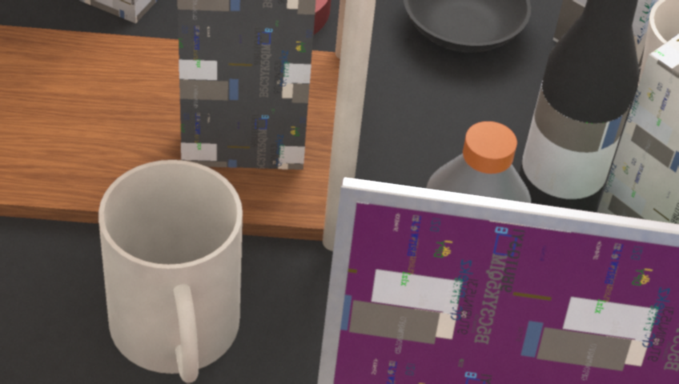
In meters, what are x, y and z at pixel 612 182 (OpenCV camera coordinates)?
(0.192, -0.006, 0.956)

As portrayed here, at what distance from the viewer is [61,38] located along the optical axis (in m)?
1.05

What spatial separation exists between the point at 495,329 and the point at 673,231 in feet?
0.37

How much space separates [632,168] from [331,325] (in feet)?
0.93

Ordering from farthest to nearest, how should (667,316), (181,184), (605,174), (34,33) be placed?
(34,33)
(605,174)
(181,184)
(667,316)

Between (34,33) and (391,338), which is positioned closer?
(391,338)

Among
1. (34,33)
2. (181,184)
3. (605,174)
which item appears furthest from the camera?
(34,33)

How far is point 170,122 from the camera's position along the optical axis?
3.286 ft

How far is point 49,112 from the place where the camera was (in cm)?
100.0

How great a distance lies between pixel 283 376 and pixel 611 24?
0.998 feet

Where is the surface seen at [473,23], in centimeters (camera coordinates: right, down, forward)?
(11.0, -13.8, 111.2)

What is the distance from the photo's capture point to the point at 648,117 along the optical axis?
0.90 m

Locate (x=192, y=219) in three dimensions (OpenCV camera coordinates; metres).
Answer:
(-0.095, 0.018, 0.885)

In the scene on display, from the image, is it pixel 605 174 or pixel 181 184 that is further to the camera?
pixel 605 174

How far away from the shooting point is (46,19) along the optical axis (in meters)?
1.08

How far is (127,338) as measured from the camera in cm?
85.9

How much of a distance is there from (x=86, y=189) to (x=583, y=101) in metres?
0.35

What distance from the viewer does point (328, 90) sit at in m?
1.03

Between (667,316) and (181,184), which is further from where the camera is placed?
(181,184)

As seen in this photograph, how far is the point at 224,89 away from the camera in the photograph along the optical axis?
36.09 inches

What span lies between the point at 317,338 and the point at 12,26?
1.198 feet

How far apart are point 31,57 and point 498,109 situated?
36.0 centimetres

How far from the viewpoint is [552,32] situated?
1.12 m
